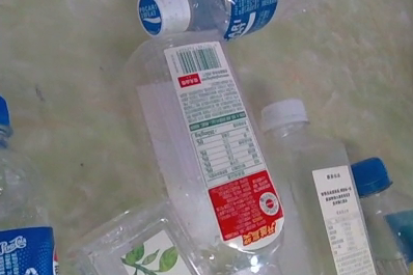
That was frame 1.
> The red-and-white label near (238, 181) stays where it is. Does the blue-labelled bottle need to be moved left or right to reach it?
left
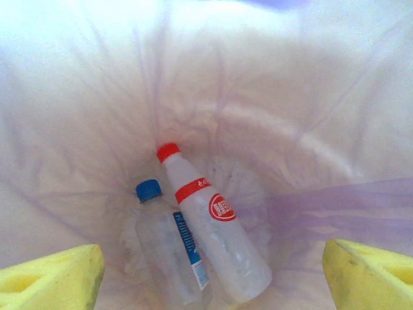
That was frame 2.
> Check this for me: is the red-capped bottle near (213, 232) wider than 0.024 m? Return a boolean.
true
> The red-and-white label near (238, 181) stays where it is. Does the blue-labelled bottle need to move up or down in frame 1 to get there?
up
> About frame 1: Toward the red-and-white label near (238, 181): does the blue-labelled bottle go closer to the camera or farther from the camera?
closer
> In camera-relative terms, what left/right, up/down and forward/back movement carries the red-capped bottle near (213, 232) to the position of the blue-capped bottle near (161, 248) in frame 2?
0.062 m to the left, 0.023 m down, 0.011 m forward
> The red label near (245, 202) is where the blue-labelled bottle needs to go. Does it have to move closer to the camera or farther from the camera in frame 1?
closer
